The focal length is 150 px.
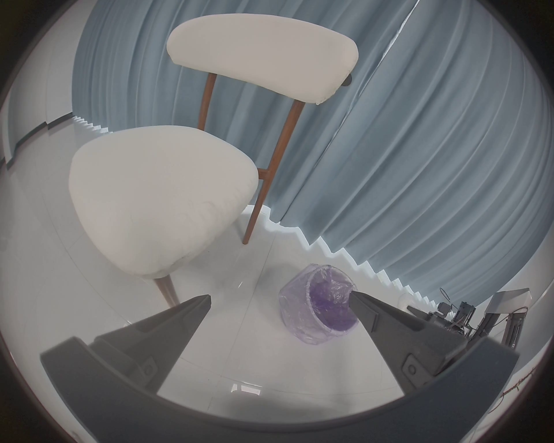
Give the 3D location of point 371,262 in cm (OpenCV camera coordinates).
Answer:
(66.1, 28.5, 92.3)

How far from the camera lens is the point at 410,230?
0.70 metres

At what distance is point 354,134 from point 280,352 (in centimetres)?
88.6

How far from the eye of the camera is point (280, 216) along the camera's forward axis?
80.4 cm

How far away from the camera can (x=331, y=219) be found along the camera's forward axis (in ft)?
2.32

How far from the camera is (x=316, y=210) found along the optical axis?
79.3 cm

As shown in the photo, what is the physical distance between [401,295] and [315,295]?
1022mm

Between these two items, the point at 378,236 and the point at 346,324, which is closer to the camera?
the point at 346,324

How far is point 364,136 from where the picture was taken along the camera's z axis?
517mm

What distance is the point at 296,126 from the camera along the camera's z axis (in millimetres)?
541

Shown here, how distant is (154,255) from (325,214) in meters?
0.72

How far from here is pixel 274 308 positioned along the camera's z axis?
1.839 feet

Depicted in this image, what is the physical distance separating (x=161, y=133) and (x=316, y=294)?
700 millimetres

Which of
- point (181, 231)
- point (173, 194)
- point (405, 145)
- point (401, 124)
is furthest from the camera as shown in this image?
point (405, 145)

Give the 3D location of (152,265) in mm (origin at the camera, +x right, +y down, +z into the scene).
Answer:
(-135, 47, 128)

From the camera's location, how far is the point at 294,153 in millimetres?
656

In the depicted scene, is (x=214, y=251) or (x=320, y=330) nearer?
(x=320, y=330)

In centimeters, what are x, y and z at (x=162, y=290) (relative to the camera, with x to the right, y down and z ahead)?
(-19.5, 11.6, 20.0)

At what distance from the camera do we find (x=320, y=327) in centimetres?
35.0

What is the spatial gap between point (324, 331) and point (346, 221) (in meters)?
0.59

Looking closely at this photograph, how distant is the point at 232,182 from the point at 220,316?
478 millimetres

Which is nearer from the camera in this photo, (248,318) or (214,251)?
(248,318)

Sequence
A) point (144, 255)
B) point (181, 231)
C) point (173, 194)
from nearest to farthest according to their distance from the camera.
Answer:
point (144, 255) → point (181, 231) → point (173, 194)
